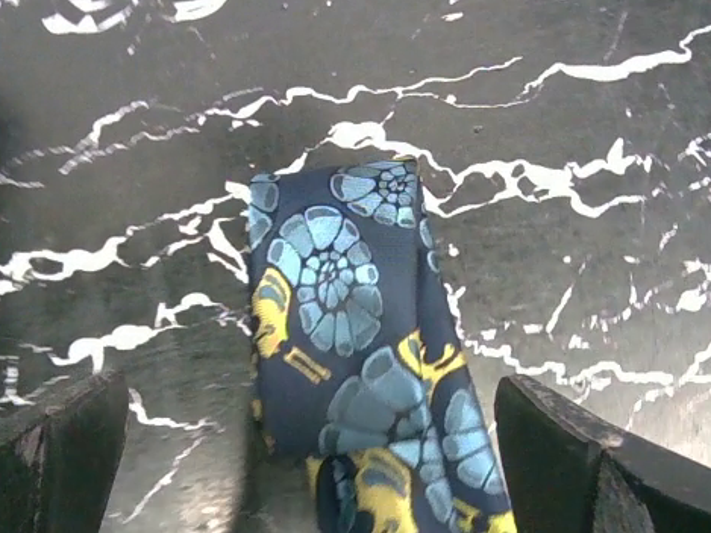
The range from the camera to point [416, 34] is 26.3 centimeters.
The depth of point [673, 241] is 23.1 centimeters.
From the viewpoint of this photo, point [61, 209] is 24.5 centimeters away.
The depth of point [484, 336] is 22.2 centimeters.
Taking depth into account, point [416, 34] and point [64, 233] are 15.5 centimeters apart.
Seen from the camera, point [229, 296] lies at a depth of 23.1 centimeters.
